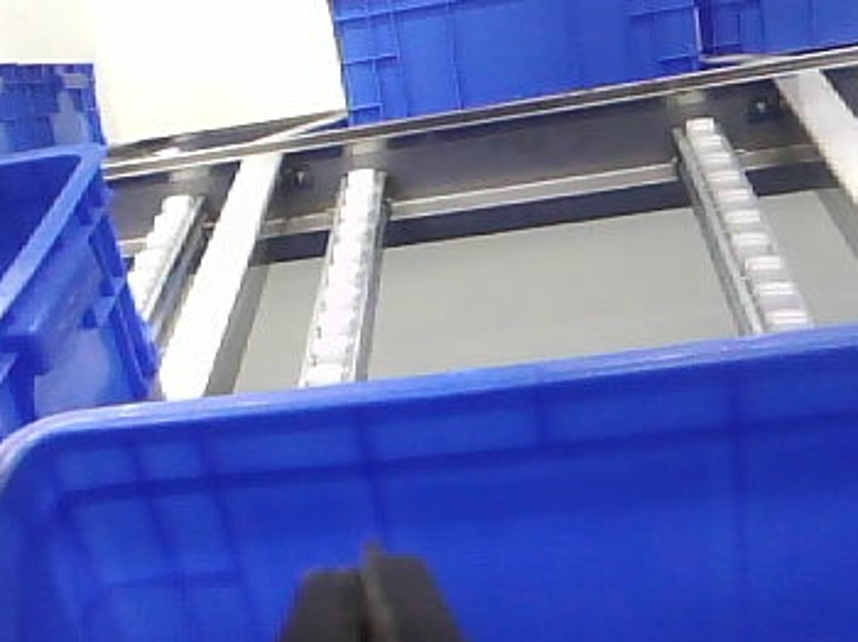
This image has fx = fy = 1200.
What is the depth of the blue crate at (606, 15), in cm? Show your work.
True size ≈ 38.7 cm
Edge pixels: (341, 60), (691, 1)
Size in pixels = √((691 − 341)² + (60 − 1)²) = 355 px
Depth = focal length × true size ÷ size in pixels = 1200 × 38.7 ÷ 355 = 130.8 cm
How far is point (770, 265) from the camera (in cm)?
79.6
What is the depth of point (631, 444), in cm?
44.5
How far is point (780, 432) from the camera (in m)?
0.437
